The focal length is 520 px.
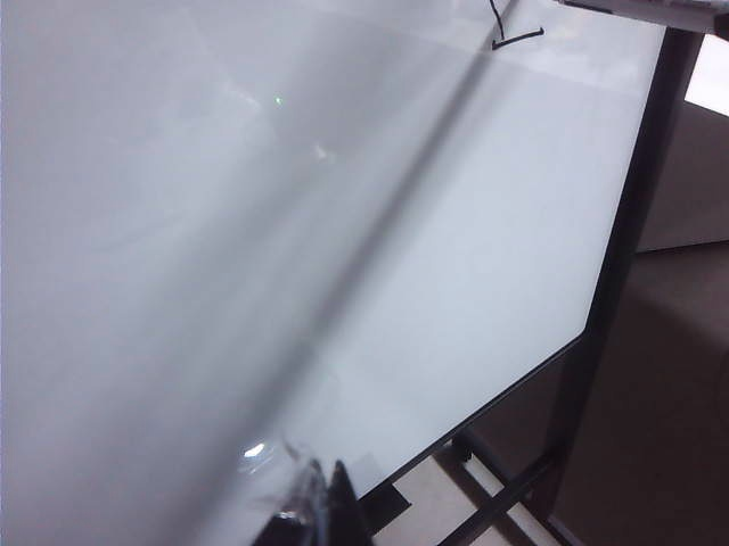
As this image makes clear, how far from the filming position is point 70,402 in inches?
10.31

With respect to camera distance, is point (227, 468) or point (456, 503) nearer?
point (227, 468)

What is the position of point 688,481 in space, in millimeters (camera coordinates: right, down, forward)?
(714, 472, 1178)

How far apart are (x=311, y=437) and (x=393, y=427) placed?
102 mm

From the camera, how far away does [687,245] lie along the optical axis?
5.599 feet

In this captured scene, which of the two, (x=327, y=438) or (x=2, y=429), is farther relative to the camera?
(x=327, y=438)

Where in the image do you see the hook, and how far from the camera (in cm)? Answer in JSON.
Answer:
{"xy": [518, 39], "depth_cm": 32.0}

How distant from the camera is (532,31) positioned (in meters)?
0.324

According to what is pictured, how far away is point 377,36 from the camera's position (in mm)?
259

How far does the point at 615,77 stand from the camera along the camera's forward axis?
40.7 cm

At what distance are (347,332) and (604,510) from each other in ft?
3.486

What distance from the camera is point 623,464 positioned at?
4.014ft

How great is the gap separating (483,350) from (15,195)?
1.374ft

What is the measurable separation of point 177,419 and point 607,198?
0.431 meters

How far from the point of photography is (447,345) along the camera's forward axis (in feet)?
1.533

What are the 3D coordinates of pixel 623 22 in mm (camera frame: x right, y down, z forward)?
(181, -183, 376)

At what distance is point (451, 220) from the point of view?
14.77 inches

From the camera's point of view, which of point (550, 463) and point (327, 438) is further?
point (550, 463)
